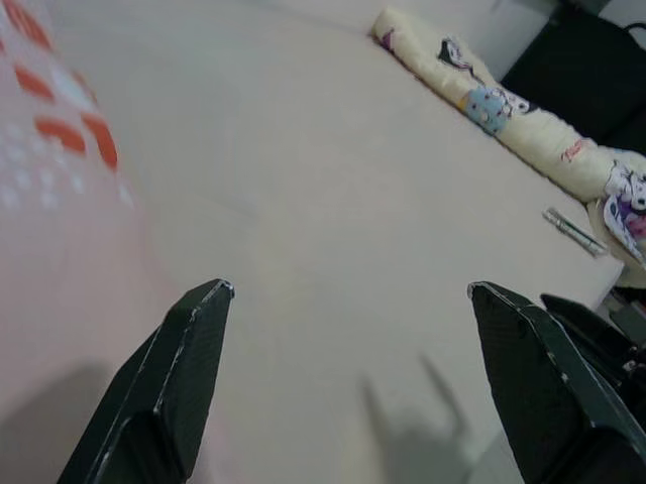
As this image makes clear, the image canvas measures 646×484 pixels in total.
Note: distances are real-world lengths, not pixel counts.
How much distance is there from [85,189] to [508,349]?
0.176 m

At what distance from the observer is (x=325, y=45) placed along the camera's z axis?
0.908 metres

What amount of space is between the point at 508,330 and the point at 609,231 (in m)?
1.106

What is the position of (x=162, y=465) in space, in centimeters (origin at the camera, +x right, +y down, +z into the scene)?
(-2.9, 4.0, 7.1)

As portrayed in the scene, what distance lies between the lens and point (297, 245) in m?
0.422

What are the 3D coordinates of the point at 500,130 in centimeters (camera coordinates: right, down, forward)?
(45.8, -29.0, 107.4)

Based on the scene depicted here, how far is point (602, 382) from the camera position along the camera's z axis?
0.072 meters

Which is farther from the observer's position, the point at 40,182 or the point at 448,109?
the point at 448,109

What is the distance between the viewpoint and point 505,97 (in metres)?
1.052

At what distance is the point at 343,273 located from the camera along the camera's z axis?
16.84 inches

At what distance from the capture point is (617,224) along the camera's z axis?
1015 millimetres

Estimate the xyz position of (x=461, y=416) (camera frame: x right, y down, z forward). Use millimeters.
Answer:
(126, 167, 380)

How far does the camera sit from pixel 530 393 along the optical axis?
8.1 centimetres

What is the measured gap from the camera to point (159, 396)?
0.068 m

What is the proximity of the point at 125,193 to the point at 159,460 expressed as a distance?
17.4 centimetres

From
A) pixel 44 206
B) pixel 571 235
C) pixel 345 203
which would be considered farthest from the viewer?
pixel 571 235

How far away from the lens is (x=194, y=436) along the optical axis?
8.0 centimetres

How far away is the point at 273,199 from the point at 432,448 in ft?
0.948

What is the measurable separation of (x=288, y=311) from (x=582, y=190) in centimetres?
104.6

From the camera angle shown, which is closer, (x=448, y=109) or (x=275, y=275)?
(x=275, y=275)

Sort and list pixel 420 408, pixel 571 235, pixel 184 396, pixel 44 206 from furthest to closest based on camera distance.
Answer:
pixel 571 235 > pixel 420 408 > pixel 44 206 > pixel 184 396

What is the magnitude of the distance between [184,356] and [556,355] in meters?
0.070
